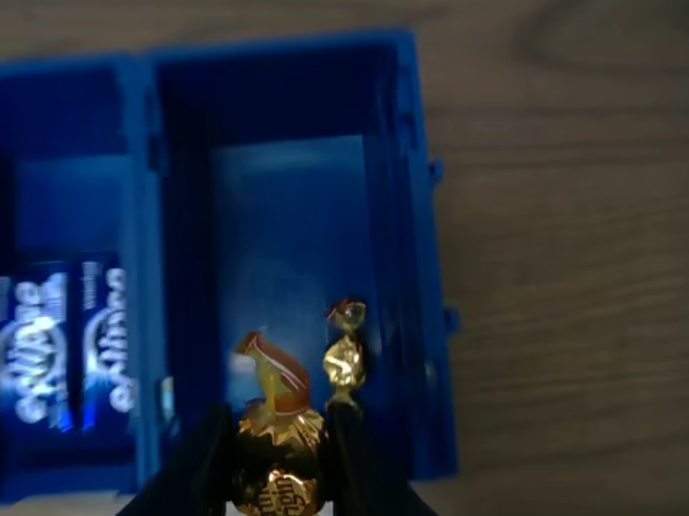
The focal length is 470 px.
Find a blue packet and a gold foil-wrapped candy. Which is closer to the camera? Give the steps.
Blue packet: pixel (29, 299), depth: about 21.3 cm
Gold foil-wrapped candy: pixel (280, 436), depth: about 8.5 cm
Compare the depths: 8.5 < 21.3
Answer: gold foil-wrapped candy
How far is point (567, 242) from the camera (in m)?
0.240
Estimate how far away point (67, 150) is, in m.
0.236
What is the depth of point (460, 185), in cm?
24.4
